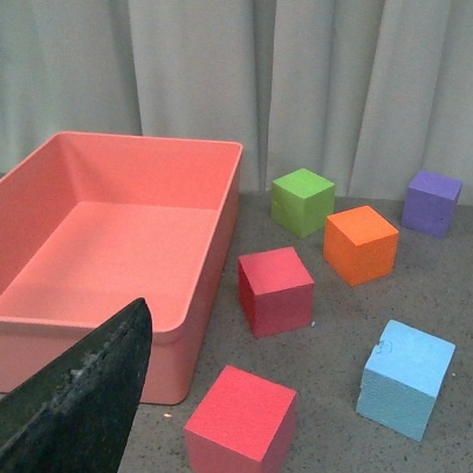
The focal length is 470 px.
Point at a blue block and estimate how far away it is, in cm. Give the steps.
Location: (409, 362)
Endpoints: (385, 425), (420, 330)
Size in pixels = √((420 - 385)² + (425 - 330)²) = 101 px
Actual size ≈ 8.3 cm
Depth = focal length · actual size / size in pixels = 470 · 8.3 / 101 = 38.6 cm
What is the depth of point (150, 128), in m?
0.67
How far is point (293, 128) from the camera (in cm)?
64.9
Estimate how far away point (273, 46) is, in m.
0.59
